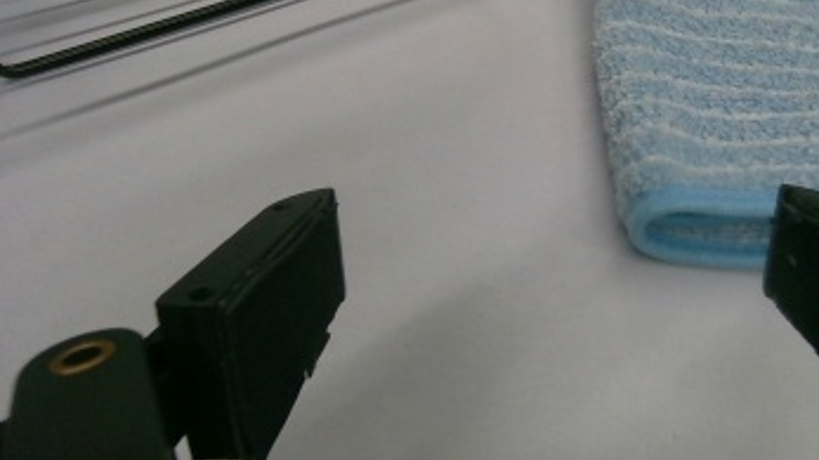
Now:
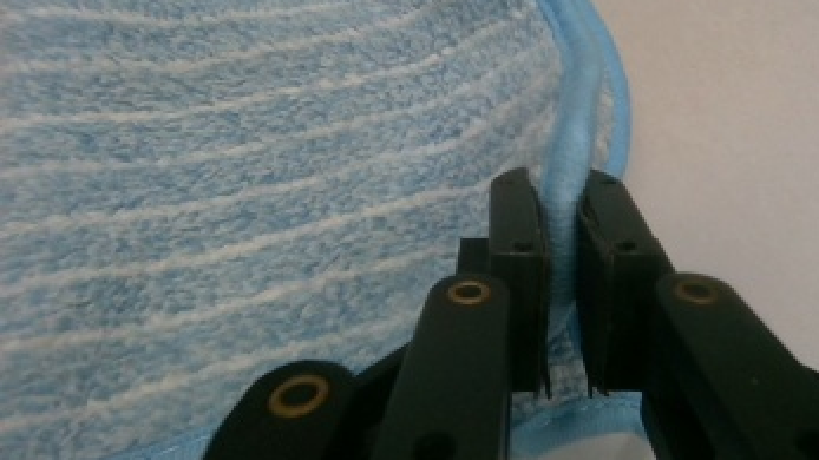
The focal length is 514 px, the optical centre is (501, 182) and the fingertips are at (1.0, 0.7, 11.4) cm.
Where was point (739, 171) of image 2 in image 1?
out of view
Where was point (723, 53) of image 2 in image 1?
out of view
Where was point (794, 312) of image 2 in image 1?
out of view
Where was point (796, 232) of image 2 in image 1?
out of view
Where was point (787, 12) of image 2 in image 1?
out of view
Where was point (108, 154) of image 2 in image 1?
[666, 49]
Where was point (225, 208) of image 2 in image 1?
[739, 94]
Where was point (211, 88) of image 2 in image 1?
[717, 29]
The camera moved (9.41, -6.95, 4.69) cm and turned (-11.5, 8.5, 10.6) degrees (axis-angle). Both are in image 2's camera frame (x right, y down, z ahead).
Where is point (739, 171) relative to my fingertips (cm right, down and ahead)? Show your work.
In image 1: out of view, so can't triangulate
Estimated depth ≈ 16.8 cm
Right of the camera = (x - centre x) * depth / focal length = (739 - 501) * 16.8 / 514 = 7.8 cm
Down from the camera = (y - centre y) * depth / focal length = (171 - 182) * 16.8 / 514 = -0.4 cm
From the fingertips = (right, down, depth) - fingertips = (7.8, -0.4, 16.8) - (1.0, 0.7, 11.4) = (6.8, -1.1, 5.4) cm
If I closed now, would that point be between the fingertips? no
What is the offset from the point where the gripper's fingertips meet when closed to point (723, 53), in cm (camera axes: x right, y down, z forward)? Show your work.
In image 1: out of view, so can't triangulate
Estimated depth ≈ 18.9 cm
Right of the camera = (x - centre x) * depth / focal length = (723 - 501) * 18.9 / 514 = 8.2 cm
Down from the camera = (y - centre y) * depth / focal length = (53 - 182) * 18.9 / 514 = -4.7 cm
From the fingertips = (right, down, depth) - fingertips = (8.2, -4.7, 18.9) - (1.0, 0.7, 11.4) = (7.2, -5.4, 7.5) cm
If I closed now, would that point be between the fingertips? no
